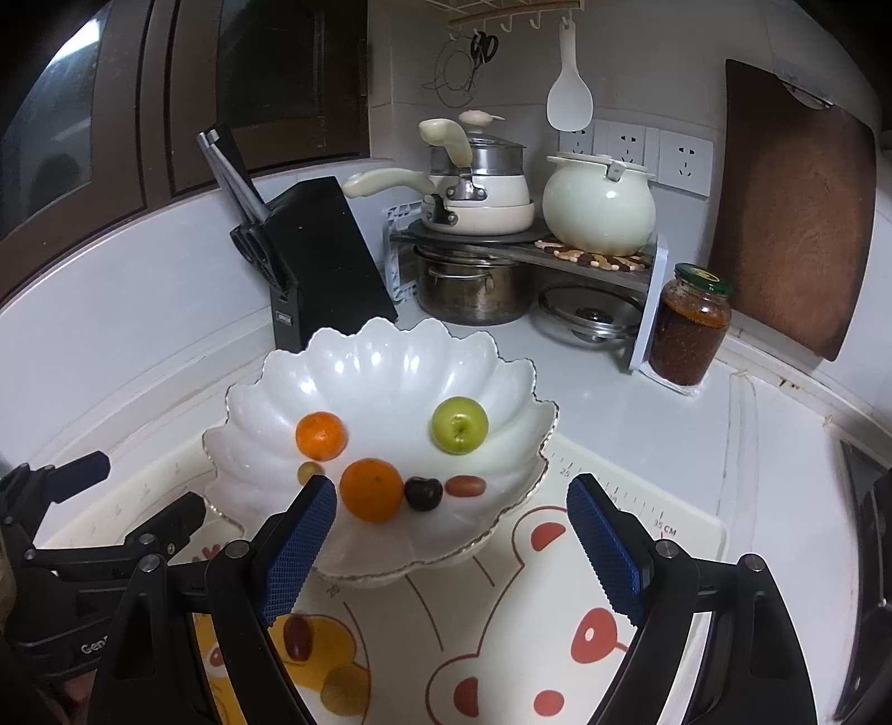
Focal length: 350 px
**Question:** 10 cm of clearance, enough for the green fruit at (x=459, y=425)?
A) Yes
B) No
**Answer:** A

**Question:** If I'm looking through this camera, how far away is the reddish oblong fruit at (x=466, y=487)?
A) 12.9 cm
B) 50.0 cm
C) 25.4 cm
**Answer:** C

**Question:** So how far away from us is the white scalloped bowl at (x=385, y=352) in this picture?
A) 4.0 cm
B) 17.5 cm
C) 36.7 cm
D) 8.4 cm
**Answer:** C

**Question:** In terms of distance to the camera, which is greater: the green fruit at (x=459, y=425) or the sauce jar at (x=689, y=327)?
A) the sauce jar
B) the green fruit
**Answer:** A

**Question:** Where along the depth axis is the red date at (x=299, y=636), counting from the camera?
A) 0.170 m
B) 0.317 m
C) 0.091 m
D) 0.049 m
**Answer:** A

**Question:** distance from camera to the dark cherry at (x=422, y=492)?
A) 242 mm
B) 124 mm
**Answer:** A

